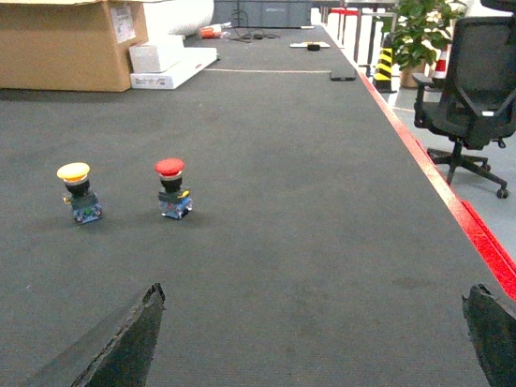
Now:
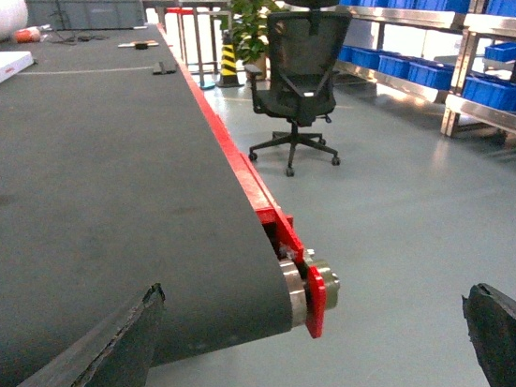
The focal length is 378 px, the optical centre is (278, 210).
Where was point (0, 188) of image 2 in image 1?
[195, 203]
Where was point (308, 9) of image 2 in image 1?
[511, 14]
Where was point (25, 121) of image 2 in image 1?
[213, 122]
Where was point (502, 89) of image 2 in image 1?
out of view
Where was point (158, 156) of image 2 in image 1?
[357, 187]
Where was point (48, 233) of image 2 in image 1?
[249, 280]
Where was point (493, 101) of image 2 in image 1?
out of view
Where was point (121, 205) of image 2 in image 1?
[327, 255]
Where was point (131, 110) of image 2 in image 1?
[316, 121]
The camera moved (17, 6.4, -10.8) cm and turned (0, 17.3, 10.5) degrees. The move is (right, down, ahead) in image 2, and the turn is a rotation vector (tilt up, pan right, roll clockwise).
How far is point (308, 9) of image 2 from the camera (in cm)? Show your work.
Same point in image 1: (511, 14)
Lens distortion: small
Without the rotation = (511, 14) rotated by (0, -17.3, -10.5) degrees = (342, 10)
Disparity in x = 342 - 308 = 34 px
Pixels from centre = 342 - 278 = 64 px
Depth = (focal length · move right - pixels from centre · move ahead) / disparity = (378 · 17 - 64 · (-10.8)) / 34 = (6426 - (-691.2)) / 34 = 7117.2 / 34 = 209.3 cm
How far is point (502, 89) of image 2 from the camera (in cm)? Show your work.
Same point in image 1: out of view, so can't triangulate
Estimated depth ≈ 243.4 cm
